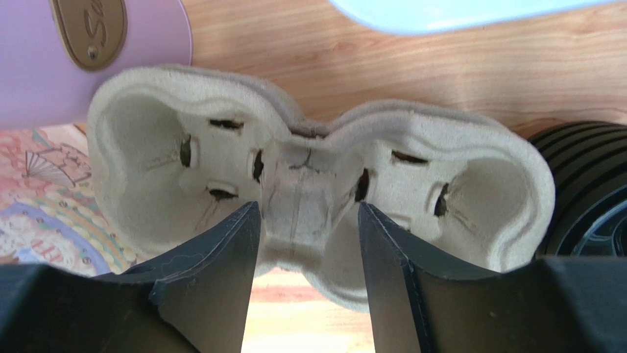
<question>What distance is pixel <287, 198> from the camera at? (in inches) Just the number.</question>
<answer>5.6</answer>
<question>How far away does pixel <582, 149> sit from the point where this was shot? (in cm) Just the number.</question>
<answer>15.2</answer>
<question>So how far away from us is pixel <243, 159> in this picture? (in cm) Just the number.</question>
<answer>19.1</answer>
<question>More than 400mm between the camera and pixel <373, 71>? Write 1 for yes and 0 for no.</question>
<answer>0</answer>
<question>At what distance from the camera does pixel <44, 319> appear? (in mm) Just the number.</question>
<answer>35</answer>
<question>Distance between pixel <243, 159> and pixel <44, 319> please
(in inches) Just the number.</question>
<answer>6.3</answer>
